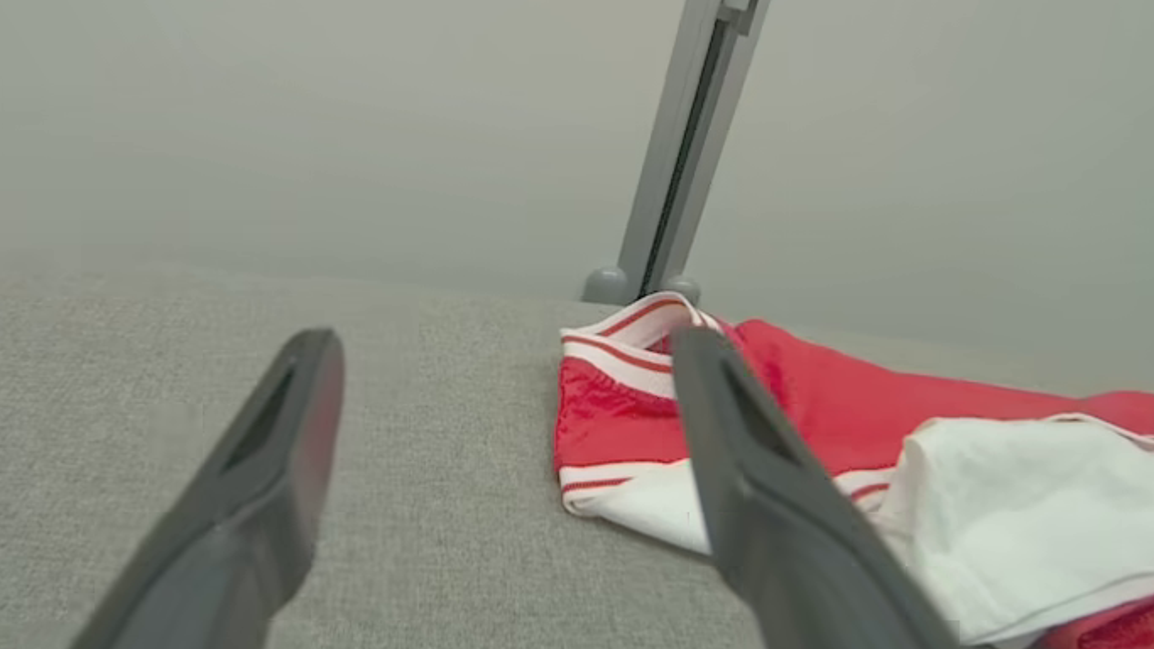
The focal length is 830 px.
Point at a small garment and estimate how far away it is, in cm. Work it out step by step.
Position in the image: (1048, 519)
Endpoints: (1033, 421), (1109, 609)
Apparent size = √((1109 - 1033)² + (609 - 421)²) = 203 px
True size ≈ 6.1 cm
Distance = focal length × true size / apparent size = 830 × 6.1 / 203 = 24.9 cm
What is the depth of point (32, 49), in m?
0.625
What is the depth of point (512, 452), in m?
0.307
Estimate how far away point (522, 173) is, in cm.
72.5
